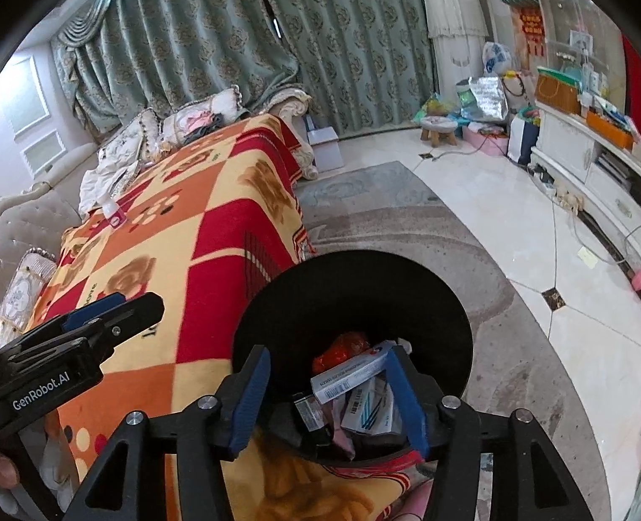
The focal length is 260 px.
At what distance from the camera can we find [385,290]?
0.27 m

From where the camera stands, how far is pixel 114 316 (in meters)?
0.10

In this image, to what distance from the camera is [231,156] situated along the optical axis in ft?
1.92

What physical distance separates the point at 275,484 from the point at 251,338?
0.436 ft

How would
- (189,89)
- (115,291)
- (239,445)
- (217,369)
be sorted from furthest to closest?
(189,89) > (115,291) > (217,369) > (239,445)

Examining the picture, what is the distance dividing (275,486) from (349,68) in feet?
7.28

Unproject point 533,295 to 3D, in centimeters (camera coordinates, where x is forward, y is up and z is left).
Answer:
(62.4, -9.1, -68.5)

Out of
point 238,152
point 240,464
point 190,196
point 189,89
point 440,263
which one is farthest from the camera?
point 189,89

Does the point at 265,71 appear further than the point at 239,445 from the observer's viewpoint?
Yes

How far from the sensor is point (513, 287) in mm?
665

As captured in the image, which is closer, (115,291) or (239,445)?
(239,445)

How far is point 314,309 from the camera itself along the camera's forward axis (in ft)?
0.95

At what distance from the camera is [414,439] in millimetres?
65

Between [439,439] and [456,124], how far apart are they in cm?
185.5

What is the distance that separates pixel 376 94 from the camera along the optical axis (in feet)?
5.77

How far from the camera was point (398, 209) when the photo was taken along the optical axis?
1.05 meters

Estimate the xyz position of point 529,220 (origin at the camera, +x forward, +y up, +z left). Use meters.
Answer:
(0.854, 0.204, -0.906)

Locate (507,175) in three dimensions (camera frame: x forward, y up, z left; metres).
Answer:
(1.113, 0.499, -1.023)

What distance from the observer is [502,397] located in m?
0.46

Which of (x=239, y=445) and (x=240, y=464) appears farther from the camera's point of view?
(x=240, y=464)

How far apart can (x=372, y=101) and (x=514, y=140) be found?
3.695ft

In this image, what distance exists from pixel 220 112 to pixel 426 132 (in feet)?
4.37

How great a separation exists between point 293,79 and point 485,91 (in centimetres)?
129.6
